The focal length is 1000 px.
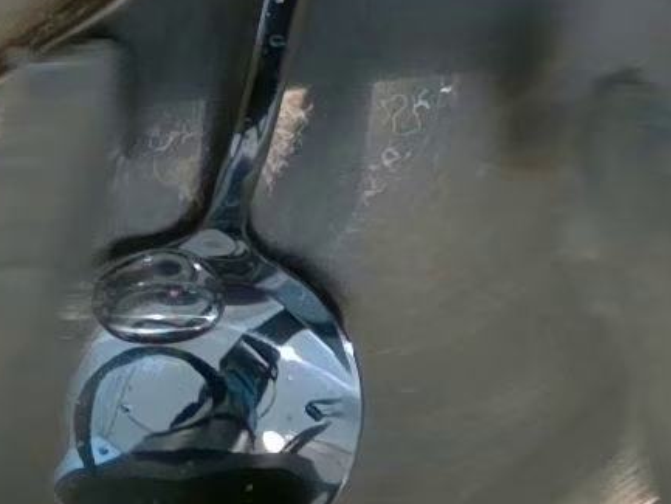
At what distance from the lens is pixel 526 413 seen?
0.177 meters

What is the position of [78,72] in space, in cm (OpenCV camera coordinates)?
(-3.2, -2.2, 12.0)

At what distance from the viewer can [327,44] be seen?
133 millimetres

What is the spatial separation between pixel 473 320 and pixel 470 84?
1.64 inches

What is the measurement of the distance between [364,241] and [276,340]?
20 mm

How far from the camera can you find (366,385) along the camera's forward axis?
0.167 m

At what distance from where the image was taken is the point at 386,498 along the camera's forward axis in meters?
0.183

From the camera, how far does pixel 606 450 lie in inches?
7.32

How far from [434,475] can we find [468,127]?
0.068 m

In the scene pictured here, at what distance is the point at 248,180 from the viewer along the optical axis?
14.1 cm

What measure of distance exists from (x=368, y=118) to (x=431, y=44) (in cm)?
1.4

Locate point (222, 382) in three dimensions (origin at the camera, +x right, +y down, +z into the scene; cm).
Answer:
(-1.7, 1.9, 15.1)

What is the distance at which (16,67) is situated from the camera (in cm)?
12.5

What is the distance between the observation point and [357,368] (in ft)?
0.515

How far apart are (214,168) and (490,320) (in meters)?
0.053

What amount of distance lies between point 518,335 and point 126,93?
0.254 feet

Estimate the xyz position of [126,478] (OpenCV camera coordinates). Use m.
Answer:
(-0.032, 0.034, 0.153)

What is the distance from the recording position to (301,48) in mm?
132
